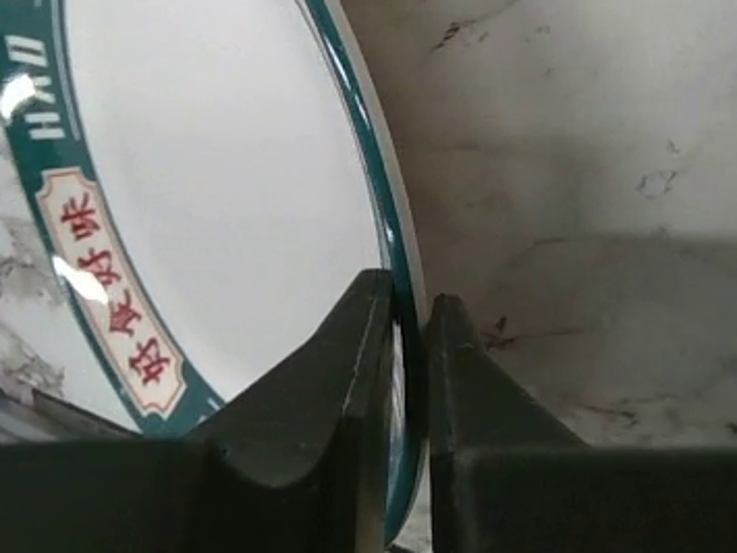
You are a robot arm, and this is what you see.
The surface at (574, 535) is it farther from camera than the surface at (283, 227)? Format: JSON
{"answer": false}
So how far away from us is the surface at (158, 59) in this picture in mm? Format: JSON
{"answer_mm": 218}
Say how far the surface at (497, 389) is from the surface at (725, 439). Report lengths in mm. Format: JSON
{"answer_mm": 78}
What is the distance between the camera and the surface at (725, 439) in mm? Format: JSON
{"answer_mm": 150}
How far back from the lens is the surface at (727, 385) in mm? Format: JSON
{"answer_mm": 145}
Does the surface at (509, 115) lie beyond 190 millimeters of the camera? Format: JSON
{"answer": false}
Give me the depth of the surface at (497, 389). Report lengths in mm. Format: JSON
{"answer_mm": 96}
